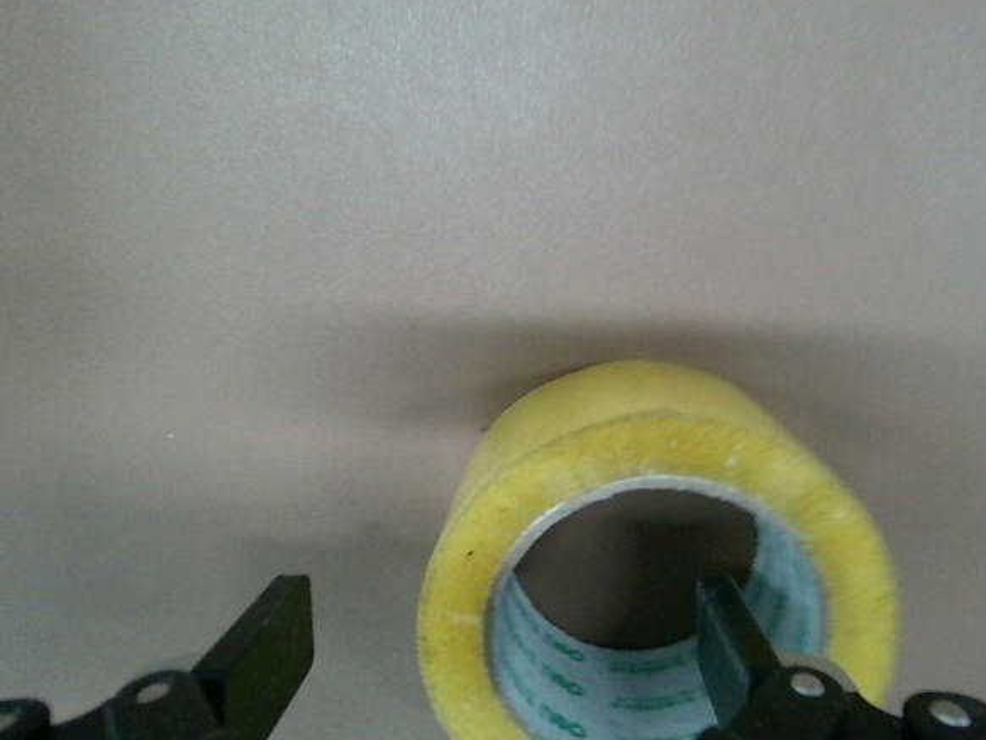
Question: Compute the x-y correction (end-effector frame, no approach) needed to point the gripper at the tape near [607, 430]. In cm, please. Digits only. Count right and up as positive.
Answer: 2.3, 4.6

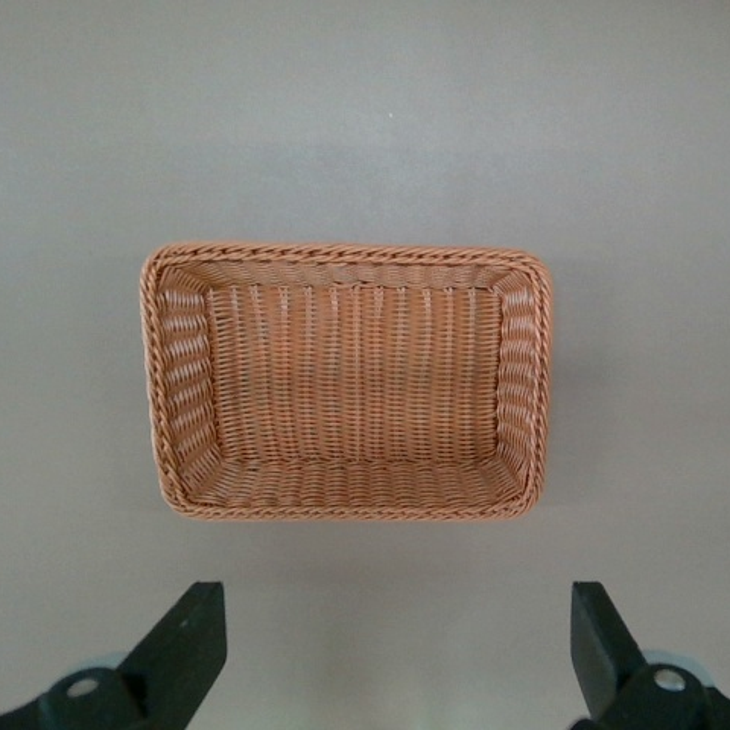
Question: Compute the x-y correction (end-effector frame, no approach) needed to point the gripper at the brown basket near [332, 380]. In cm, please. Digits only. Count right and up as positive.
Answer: -9.0, 1.8

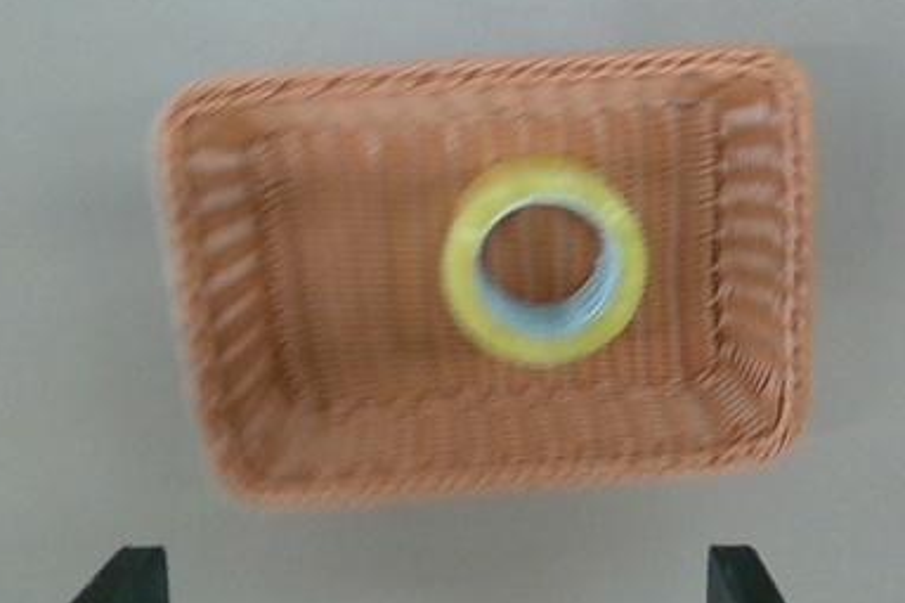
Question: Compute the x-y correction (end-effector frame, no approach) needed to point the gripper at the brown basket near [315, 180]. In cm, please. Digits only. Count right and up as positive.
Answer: -9.7, 5.3

